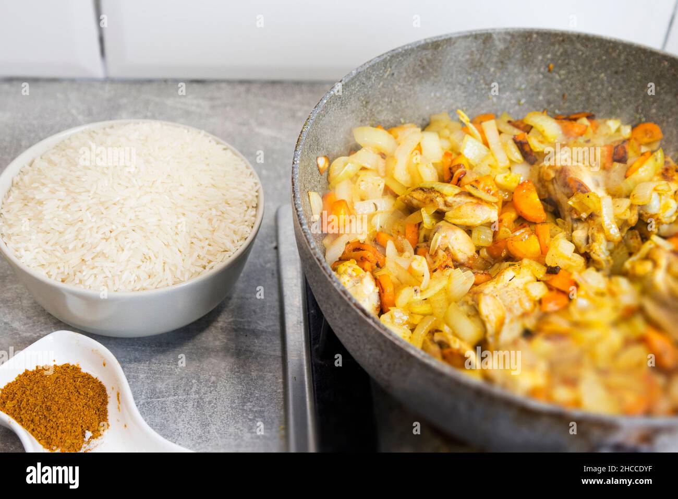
**Find the distance between the surface at x=201, y=37 and the browned chicken piece at x=592, y=220.
A) 378 mm
B) 179 mm
C) 797 mm**
A

**What depth would a depth sensor at the camera report for the surface at x=674, y=321?
A) 390 mm
B) 738 mm
C) 2632 mm
D) 1393 mm**
A

**I need to know if the browned chicken piece at x=592, y=220 is closer than 300 mm to the camera.
A) No
B) Yes**
A

**Depth to the surface at x=201, y=37, please.
A) 393 mm
B) 734 mm**
B

